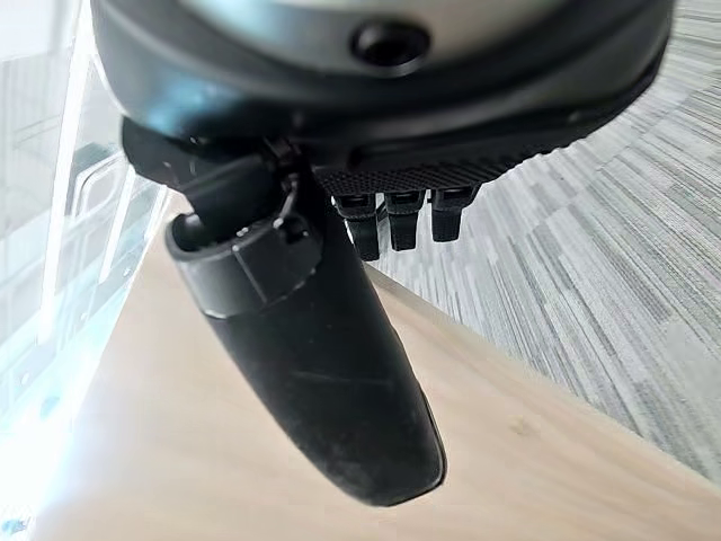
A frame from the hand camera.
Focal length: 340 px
* **depth of point (x=207, y=233) (cm):** 6.1
* **lens-to-point (x=687, y=300) distance (cm):** 67.5
* **point (x=549, y=462) or point (x=487, y=168) in front:** point (x=487, y=168)
* **distance between point (x=687, y=300) and point (x=487, y=168) (cm):** 87.5
